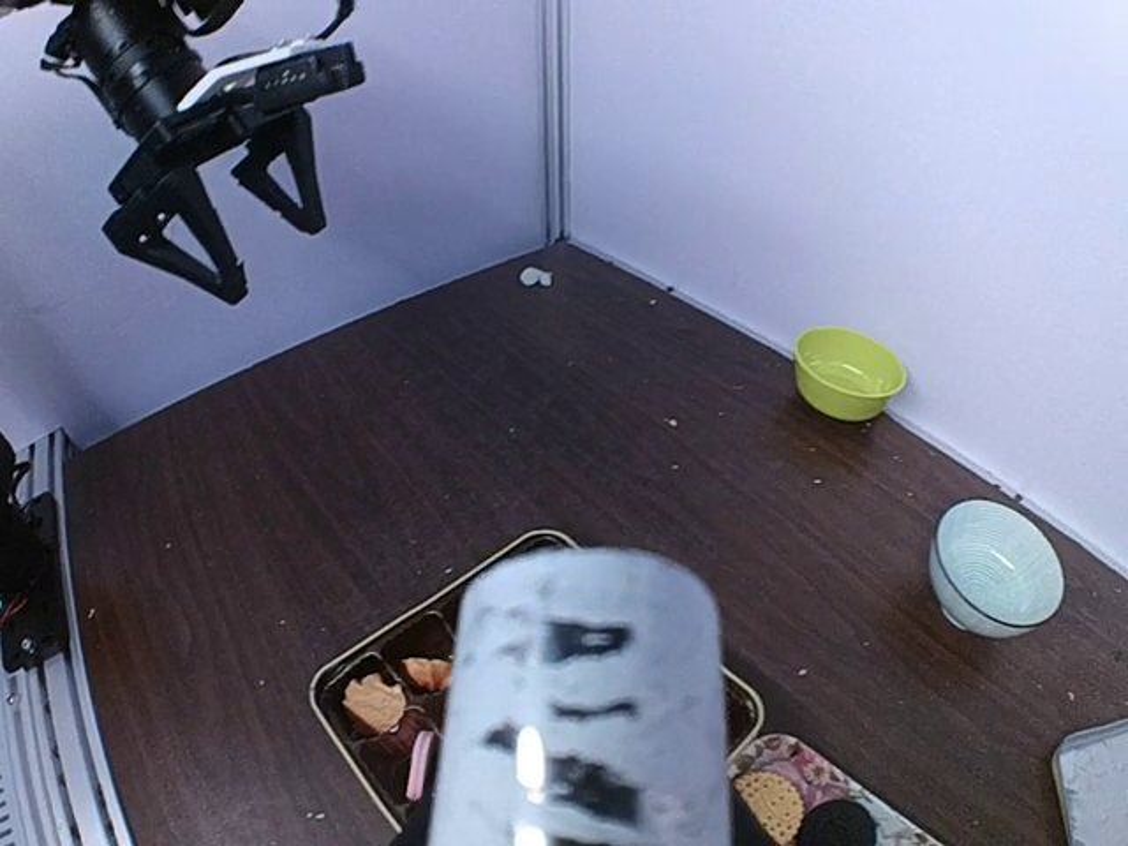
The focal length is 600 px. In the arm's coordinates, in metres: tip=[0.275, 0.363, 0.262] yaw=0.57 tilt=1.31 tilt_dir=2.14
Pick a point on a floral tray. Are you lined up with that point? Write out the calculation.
Floral tray: at (785, 756)
Where the gripper would land, going straight down: (582, 739)
Gap right in the picture ~ 0.119 m
Gap up in the picture ~ 0.070 m (measured parallel to the ground, though from here the point appears below the landing spot)
Picture right, in the arm's axes = (cos(yaw), sin(yaw)) = (cos(0.57), sin(0.57)) = (0.842, 0.540)
Picture up, in the arm's axes = (-sin(yaw), cos(yaw)) = (-0.540, 0.842)
Move = gap right * picture right + gap up * picture up = 0.119 * (0.842, 0.540) + 0.070 * (-0.540, 0.842) = (0.062, 0.123) m
Target = tip + move = (0.275, 0.363) + (0.062, 0.123) = (0.337, 0.486) m
Distance to move = sqrt(0.062**2 + 0.123**2) = 0.138 m
Lined up (within 0.02 m)? 0.138 >= 0.02, so no
